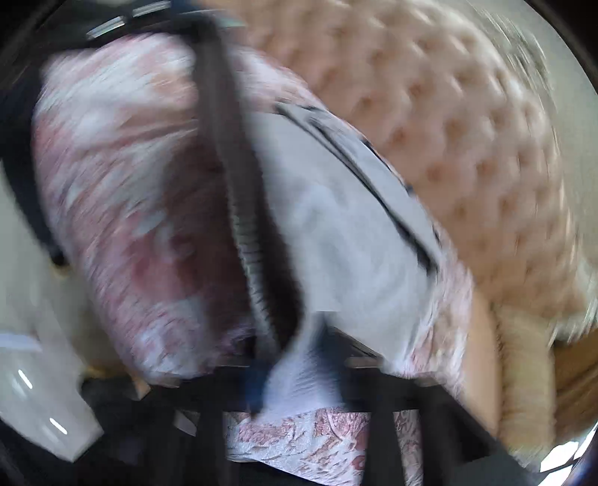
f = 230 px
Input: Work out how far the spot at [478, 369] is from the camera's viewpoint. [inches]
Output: around 13.8 inches
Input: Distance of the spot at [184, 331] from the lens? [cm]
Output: around 11.5 centimeters
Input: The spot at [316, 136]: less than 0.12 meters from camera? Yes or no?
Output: no
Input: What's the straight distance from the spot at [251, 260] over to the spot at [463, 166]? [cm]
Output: around 63.1 centimeters
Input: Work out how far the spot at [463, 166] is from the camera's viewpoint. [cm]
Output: around 45.3 centimeters
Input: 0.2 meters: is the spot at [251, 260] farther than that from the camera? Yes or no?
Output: no
